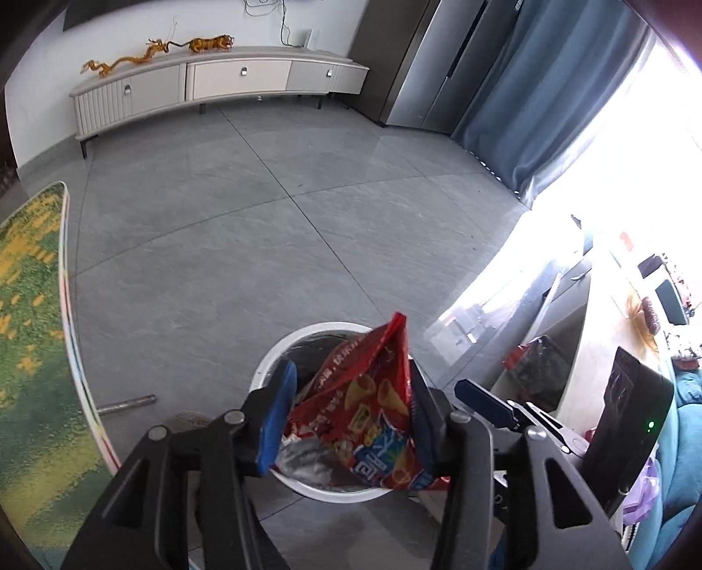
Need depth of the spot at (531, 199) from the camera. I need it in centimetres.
168.3 cm

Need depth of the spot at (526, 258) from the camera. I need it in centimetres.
123.3 cm

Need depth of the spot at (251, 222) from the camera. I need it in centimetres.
78.7 cm

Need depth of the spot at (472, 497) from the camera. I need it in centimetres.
4.9 cm

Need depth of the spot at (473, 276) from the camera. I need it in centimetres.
97.1 cm

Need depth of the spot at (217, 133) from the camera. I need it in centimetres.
104.7 cm

